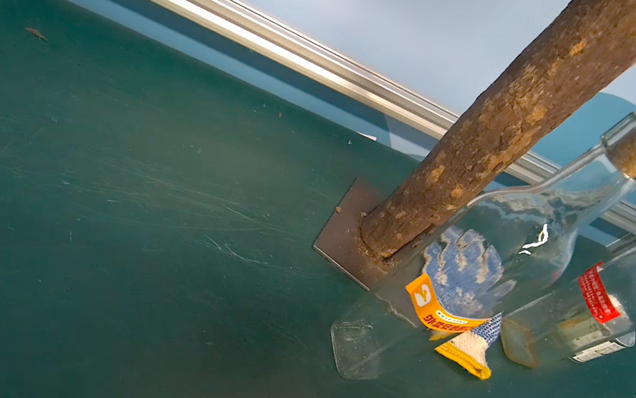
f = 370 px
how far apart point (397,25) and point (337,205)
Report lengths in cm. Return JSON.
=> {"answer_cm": 22.0}
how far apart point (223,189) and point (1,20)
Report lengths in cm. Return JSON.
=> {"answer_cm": 26.1}
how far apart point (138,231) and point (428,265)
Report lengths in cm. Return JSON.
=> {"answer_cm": 23.4}
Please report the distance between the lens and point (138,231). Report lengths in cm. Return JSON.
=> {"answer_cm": 31.0}
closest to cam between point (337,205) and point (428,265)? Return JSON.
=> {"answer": "point (428,265)"}
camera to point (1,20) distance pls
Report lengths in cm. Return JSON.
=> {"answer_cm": 37.6}
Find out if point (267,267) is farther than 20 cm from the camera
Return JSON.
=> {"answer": true}
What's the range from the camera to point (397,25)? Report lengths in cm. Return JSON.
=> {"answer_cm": 49.2}
